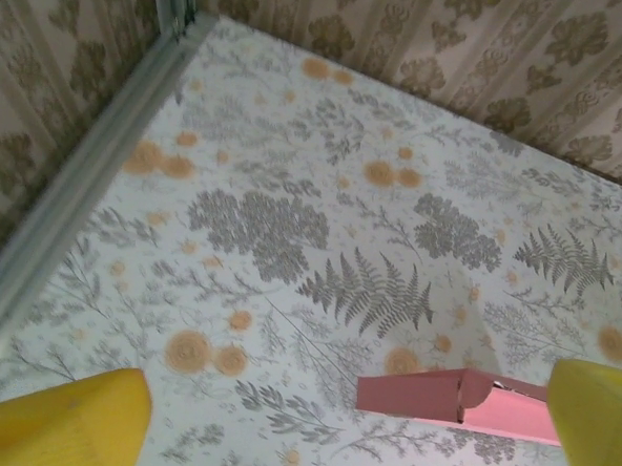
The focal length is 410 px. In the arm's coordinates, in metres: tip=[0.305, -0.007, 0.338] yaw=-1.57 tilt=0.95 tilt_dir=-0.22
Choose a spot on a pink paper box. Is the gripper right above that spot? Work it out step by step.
Pink paper box: at (465, 398)
Spot straight below the gripper: (245, 427)
Error right in the image ≈ 0.122 m
Error up in the image ≈ 0.012 m
Image right, in the arm's axes = (cos(yaw), sin(yaw)) = (cos(-1.57), sin(-1.57)) = (0.001, -1.000)
Image up, in the arm's axes = (-sin(yaw), cos(yaw)) = (1.000, 0.001)
Move = error right × image right + error up × image up = 0.122 × (0.001, -1.000) + 0.012 × (1.000, 0.001) = (0.012, -0.122) m
Goal = tip + move = (0.305, -0.007) + (0.012, -0.122) = (0.317, -0.129) m
Length of the move = √(0.012² + (-0.122)²) = 0.123 m
Lined up (within 0.02 m)? 0.123 ≥ 0.02, so no
